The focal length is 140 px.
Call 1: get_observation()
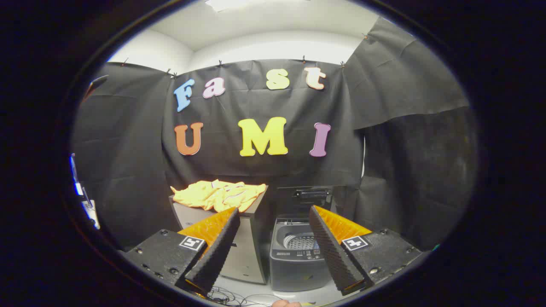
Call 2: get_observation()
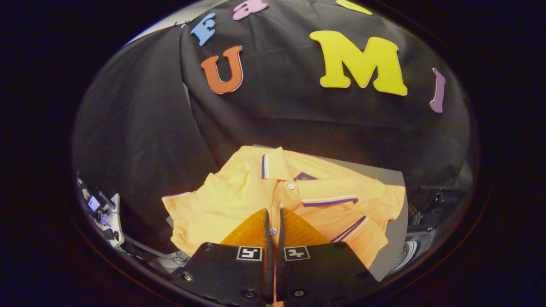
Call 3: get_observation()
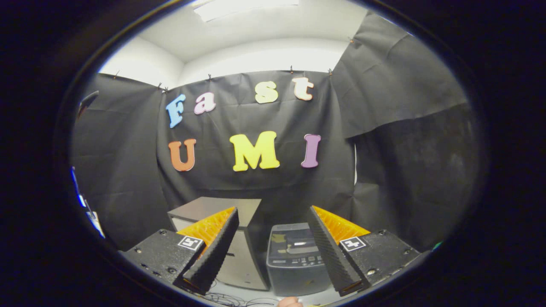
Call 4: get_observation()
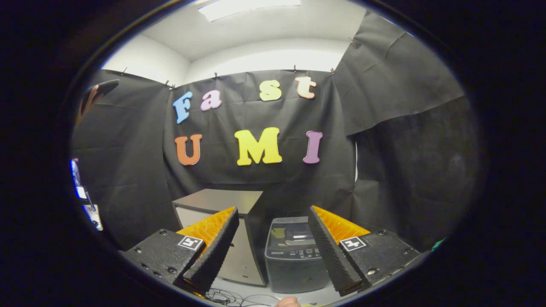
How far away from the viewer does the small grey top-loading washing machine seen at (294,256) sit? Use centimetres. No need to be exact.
44 cm
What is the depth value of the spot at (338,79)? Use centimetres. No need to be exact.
93 cm
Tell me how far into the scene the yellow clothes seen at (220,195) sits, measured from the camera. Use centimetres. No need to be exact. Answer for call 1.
50 cm
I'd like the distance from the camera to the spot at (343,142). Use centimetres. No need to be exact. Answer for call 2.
59 cm
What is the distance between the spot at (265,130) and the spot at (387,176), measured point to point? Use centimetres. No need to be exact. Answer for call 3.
64 cm
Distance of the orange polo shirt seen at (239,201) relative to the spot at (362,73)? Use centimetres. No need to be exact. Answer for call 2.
59 cm
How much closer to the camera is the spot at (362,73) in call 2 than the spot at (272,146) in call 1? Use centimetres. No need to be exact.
68 cm
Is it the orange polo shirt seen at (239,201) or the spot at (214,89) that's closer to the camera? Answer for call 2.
The orange polo shirt seen at (239,201)
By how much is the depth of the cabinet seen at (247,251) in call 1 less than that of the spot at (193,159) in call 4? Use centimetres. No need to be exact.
67 cm
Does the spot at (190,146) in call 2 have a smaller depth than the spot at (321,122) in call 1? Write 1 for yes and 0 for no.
1
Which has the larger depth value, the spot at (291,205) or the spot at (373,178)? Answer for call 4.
The spot at (291,205)
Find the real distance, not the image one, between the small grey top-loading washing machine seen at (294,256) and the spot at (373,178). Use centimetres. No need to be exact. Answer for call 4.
73 cm
